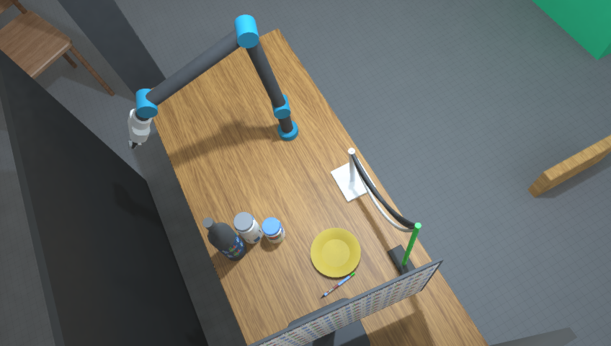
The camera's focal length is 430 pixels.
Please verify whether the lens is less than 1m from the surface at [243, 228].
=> No.
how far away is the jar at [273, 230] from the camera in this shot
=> 1.39m.
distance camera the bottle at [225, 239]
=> 1.29m.
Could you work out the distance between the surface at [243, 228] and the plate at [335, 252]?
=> 0.31m.
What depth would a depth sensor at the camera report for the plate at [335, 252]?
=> 1.43m.
